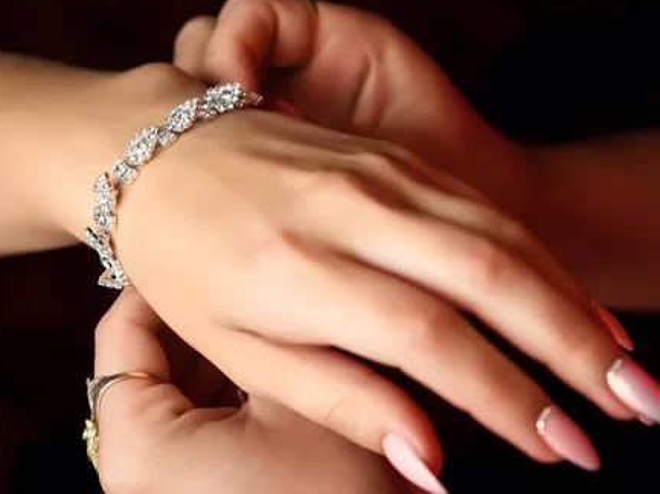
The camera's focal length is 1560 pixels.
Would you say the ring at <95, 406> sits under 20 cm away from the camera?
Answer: no
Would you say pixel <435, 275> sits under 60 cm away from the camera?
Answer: yes
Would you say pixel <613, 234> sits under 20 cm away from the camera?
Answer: no
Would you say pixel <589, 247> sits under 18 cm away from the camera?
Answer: no
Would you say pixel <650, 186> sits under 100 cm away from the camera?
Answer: yes
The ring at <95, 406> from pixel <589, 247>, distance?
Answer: 6.1 in
